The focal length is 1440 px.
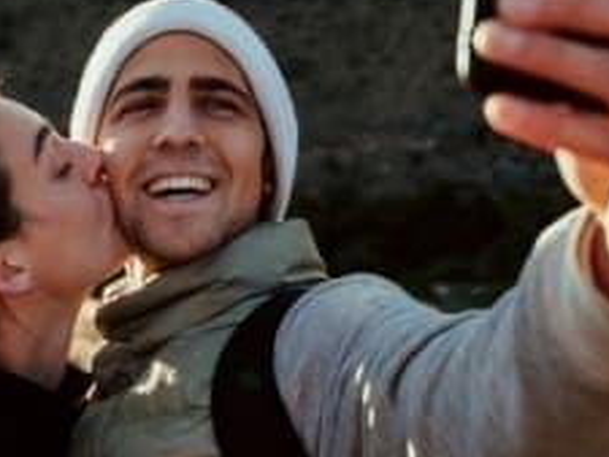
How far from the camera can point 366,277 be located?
1960 millimetres

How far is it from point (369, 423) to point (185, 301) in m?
0.57

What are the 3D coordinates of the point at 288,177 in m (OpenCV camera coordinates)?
(-0.03, -0.09, 2.48)

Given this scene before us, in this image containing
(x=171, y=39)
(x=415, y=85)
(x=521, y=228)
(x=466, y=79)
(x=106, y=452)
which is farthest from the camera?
(x=415, y=85)

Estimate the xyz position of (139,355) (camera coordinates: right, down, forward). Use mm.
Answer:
(-246, 189, 2123)

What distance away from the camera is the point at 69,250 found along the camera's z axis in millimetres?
2413

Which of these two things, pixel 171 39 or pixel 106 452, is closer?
pixel 106 452

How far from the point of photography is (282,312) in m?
1.91

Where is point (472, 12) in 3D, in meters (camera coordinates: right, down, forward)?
(0.12, -0.16, 1.11)

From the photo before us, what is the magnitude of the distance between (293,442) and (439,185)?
34883mm

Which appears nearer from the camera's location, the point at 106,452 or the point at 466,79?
the point at 466,79

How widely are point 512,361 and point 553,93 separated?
0.95ft

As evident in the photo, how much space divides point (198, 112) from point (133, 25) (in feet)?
0.74

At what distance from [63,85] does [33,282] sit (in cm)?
4513

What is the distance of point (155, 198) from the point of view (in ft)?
7.64

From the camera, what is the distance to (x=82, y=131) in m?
2.61

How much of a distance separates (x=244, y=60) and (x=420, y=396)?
109 cm

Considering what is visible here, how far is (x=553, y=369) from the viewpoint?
1230mm

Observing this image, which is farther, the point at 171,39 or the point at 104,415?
the point at 171,39

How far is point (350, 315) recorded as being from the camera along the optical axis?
69.3 inches

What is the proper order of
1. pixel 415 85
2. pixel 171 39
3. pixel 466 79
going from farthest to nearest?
pixel 415 85 > pixel 171 39 > pixel 466 79

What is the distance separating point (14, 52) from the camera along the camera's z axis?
48999 millimetres

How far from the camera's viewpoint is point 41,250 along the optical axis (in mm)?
2395
